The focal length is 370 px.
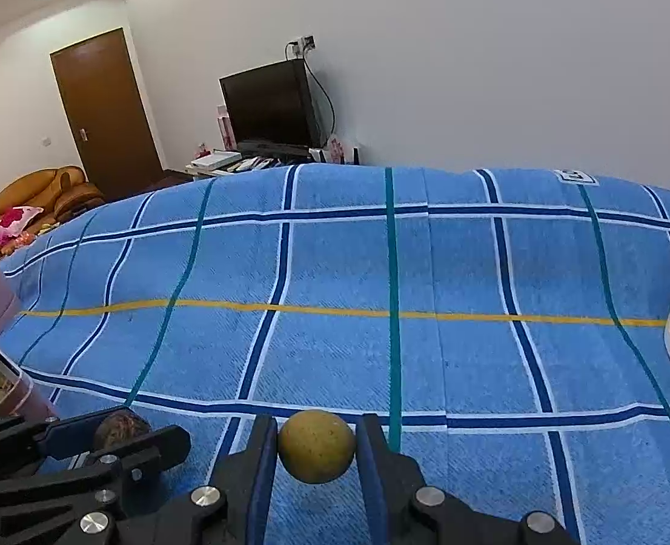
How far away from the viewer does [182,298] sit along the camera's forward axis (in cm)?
25.5

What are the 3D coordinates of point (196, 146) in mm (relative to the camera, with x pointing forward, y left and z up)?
(3010, 1193, 1152)

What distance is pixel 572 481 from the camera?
0.374ft

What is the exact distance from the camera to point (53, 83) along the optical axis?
2.77 meters

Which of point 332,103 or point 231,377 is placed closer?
point 231,377

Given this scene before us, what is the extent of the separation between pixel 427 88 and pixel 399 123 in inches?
8.23

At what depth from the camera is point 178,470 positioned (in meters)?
0.15

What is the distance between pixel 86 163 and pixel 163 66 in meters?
1.44

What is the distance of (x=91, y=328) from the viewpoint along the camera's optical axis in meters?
0.26

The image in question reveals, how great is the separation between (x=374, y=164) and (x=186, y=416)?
1559 millimetres

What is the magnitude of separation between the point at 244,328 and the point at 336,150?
57.59 inches

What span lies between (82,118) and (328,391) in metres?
4.40

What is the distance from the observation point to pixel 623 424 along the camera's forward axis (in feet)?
0.42

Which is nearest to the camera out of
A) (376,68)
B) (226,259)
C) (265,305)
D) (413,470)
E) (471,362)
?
(413,470)

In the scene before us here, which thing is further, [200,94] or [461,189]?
[200,94]

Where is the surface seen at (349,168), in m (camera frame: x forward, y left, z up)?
(0.290, -0.012, 0.083)

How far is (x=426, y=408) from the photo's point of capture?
161 millimetres

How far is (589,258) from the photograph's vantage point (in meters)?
0.21

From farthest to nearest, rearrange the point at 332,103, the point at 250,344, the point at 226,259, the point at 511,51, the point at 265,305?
the point at 332,103 → the point at 511,51 → the point at 226,259 → the point at 265,305 → the point at 250,344

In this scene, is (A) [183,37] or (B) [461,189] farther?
(A) [183,37]

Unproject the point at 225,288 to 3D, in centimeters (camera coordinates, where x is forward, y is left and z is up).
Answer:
(25.9, 7.9, -1.0)

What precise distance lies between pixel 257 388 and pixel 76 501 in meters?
0.12

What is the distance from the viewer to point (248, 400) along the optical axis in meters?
0.18
